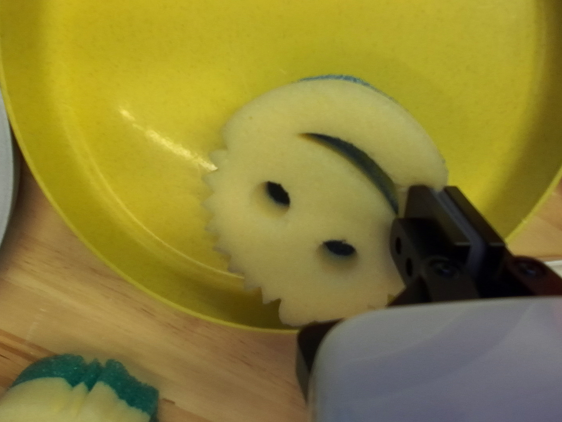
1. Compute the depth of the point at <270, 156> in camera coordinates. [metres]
Approximately 0.159 m.
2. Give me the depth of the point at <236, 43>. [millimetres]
190 mm.
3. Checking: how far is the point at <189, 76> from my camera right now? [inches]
About 7.7 in.
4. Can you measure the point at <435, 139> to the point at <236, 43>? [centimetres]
Approximately 10.4 cm.
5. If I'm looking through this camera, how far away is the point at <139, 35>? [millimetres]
Looks like 190 mm.
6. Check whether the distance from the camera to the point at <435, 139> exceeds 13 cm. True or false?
True
